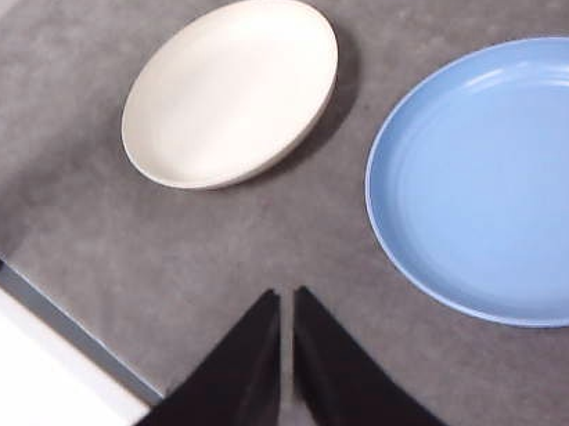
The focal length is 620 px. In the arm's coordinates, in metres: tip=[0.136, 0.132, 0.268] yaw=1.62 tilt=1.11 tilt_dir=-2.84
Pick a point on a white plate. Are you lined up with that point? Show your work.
White plate: pixel (233, 91)
Spot straight below the gripper: below the image
Offset right in the image ≈ -0.158 m
Offset up in the image ≈ 0.333 m
Image right, in the arm's axes = (cos(yaw), sin(yaw)) = (cos(1.62), sin(1.62)) = (-0.049, 0.999)
Image up, in the arm's axes = (-sin(yaw), cos(yaw)) = (-0.999, -0.049)
Move = offset right × image right + offset up × image up = -0.158 × (-0.049, 0.999) + 0.333 × (-0.999, -0.049) = (-0.325, -0.174) m
New position = tip + move = (0.136, 0.132) + (-0.325, -0.174) = (-0.189, -0.042) m
Length of the move = √((-0.325)² + (-0.174)²) = 0.369 m
Lined up (within 0.02 m)? 0.369 ≥ 0.02, so no
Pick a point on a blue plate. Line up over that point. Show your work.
Blue plate: pixel (542, 177)
Spot straight below the gripper: below the image
Offset right in the image ≈ 0.060 m
Offset up in the image ≈ 0.181 m
Image right, in the arm's axes = (cos(yaw), sin(yaw)) = (cos(1.62), sin(1.62)) = (-0.049, 0.999)
Image up, in the arm's axes = (-sin(yaw), cos(yaw)) = (-0.999, -0.049)
Move = offset right × image right + offset up × image up = 0.060 × (-0.049, 0.999) + 0.181 × (-0.999, -0.049) = (-0.184, 0.051) m
New position = tip + move = (0.136, 0.132) + (-0.184, 0.051) = (-0.048, 0.183) m
Length of the move = √((-0.184)² + 0.051²) = 0.191 m
Already lined up (within 0.02 m)? 0.191 ≥ 0.02, so no
